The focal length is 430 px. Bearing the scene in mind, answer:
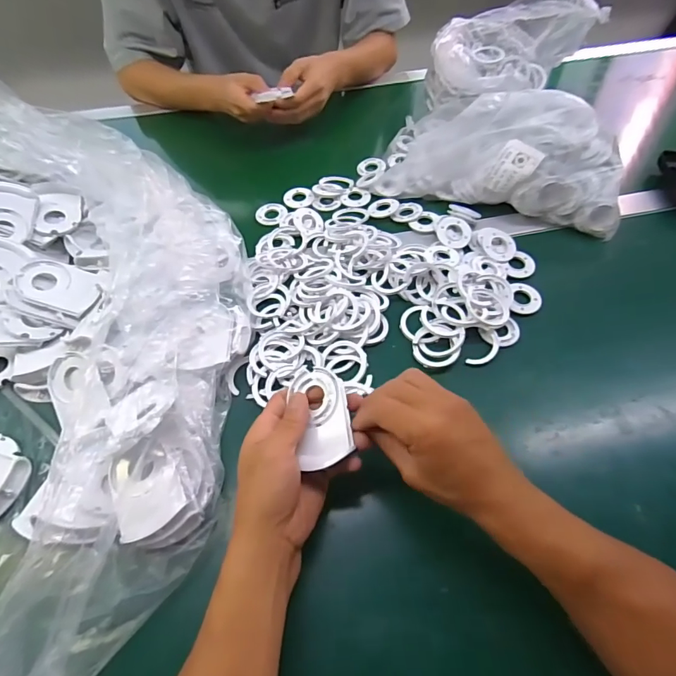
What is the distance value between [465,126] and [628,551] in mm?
525

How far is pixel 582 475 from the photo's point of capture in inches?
15.28

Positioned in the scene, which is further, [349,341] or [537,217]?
[537,217]

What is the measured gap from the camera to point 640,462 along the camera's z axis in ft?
1.272

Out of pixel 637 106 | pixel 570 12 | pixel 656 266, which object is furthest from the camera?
pixel 637 106

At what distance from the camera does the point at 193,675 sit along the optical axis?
29.1 cm

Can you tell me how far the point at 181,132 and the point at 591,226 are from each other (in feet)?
2.563

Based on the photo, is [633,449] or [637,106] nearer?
[633,449]

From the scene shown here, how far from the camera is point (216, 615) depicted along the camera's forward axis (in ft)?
0.998

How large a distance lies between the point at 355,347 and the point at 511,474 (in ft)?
0.687

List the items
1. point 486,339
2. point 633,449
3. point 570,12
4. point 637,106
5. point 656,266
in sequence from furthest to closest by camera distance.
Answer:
point 637,106
point 570,12
point 656,266
point 486,339
point 633,449

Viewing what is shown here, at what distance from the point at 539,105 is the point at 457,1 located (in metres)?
1.884

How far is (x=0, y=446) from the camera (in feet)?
1.417

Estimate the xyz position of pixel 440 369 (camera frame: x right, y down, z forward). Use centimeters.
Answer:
(11.1, 3.3, 45.8)

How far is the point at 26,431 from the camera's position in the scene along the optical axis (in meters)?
0.450

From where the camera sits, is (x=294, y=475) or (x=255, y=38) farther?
(x=255, y=38)

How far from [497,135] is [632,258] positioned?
0.238 meters

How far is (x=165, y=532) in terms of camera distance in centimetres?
36.8

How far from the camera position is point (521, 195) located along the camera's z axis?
552mm

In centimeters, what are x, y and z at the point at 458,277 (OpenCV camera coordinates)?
(14.0, -7.1, 48.5)

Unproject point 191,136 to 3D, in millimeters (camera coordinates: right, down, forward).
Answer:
(-299, -419, 876)

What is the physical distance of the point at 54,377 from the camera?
0.441 m

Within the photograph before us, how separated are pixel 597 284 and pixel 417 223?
24.3cm
